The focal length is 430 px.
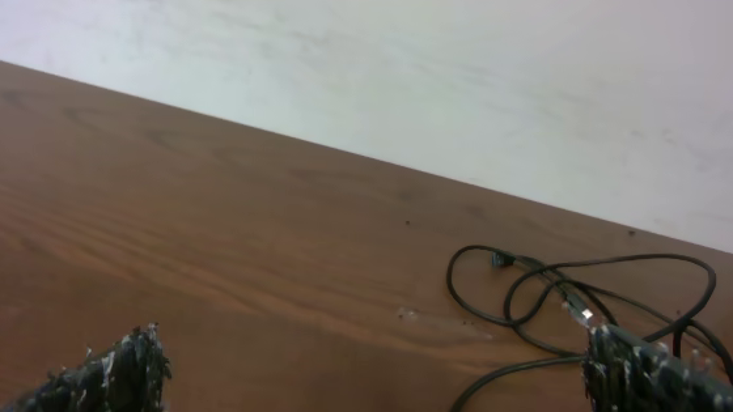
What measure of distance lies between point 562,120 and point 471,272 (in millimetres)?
271

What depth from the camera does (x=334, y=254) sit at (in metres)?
0.403

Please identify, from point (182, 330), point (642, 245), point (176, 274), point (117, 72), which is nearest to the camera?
point (182, 330)

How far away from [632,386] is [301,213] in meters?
0.397

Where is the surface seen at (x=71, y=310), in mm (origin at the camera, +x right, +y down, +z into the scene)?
(-200, 71, 283)

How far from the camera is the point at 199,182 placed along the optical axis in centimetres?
45.8

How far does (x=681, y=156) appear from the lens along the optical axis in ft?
1.841

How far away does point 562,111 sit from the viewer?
55.7 cm

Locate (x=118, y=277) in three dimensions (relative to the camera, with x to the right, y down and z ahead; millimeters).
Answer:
(-187, 55, 317)

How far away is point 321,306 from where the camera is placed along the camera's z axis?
1.114 feet

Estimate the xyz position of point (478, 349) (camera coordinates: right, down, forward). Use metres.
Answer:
(0.090, 0.115, 0.337)

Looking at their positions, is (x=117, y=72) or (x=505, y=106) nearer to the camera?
(x=505, y=106)

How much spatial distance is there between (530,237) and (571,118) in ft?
0.566

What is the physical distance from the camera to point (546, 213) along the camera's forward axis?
1.942 feet

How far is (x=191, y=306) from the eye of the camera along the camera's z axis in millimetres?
310

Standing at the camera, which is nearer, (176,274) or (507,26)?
(176,274)

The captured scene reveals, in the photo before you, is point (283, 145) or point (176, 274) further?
point (283, 145)

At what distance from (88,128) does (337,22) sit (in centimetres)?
33.0

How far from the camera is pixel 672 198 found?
0.590 metres

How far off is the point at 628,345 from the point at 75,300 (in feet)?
1.089

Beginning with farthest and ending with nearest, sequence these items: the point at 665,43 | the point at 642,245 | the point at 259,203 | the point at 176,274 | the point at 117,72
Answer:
the point at 117,72
the point at 642,245
the point at 665,43
the point at 259,203
the point at 176,274

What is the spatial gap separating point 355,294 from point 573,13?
42.1cm

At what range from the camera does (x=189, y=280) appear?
33.1cm
